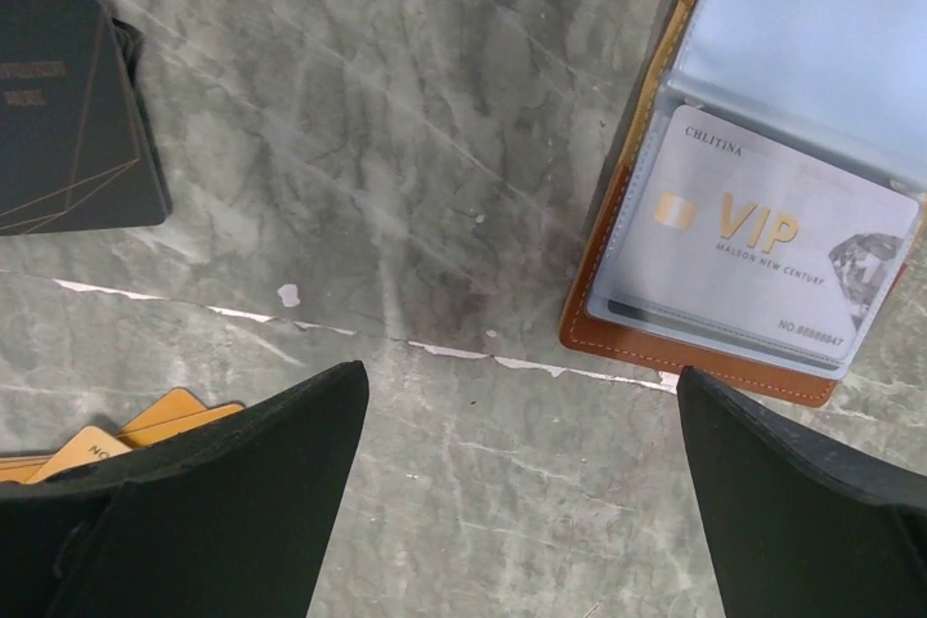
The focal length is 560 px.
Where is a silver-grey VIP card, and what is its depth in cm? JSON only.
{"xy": [758, 243], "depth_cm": 16.4}
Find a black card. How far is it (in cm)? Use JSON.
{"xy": [80, 180], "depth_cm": 14.2}
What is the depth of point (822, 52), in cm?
14.7
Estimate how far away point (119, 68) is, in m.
0.135
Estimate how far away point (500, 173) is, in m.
0.159
